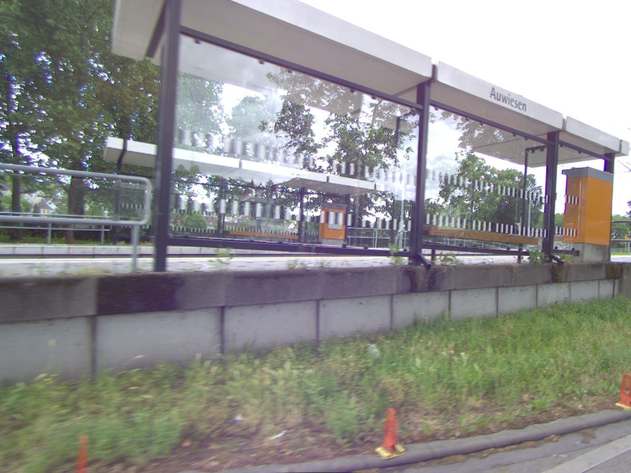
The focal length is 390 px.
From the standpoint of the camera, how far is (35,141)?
64.2 ft

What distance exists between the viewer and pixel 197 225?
49.0 feet

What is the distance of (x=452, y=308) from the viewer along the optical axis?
6044 mm

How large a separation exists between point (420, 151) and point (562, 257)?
433cm

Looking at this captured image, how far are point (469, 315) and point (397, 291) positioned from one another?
4.97ft

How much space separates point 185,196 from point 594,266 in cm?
847

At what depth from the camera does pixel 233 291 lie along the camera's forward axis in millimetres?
4135

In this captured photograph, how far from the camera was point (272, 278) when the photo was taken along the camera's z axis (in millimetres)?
4335

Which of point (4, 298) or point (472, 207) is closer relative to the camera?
point (4, 298)

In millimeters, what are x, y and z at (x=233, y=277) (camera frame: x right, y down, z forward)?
(-874, 425, 4164)

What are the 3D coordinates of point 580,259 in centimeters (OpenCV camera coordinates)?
(549, 45, 796)

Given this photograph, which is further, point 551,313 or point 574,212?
point 574,212

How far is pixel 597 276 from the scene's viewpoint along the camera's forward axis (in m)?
8.49

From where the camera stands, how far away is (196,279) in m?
3.91

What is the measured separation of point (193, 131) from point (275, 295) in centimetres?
190

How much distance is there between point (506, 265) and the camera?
662 cm

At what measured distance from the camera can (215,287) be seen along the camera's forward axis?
13.3 ft

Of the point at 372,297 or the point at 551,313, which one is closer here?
the point at 372,297

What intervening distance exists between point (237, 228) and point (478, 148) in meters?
9.28

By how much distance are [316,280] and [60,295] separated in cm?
254

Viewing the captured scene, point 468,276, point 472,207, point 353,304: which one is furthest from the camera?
point 472,207

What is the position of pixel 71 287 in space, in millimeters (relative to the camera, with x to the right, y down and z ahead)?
(-2125, 431, 3414)

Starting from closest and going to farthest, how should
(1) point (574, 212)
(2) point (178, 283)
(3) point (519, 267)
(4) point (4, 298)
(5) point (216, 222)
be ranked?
(4) point (4, 298) < (2) point (178, 283) < (3) point (519, 267) < (1) point (574, 212) < (5) point (216, 222)
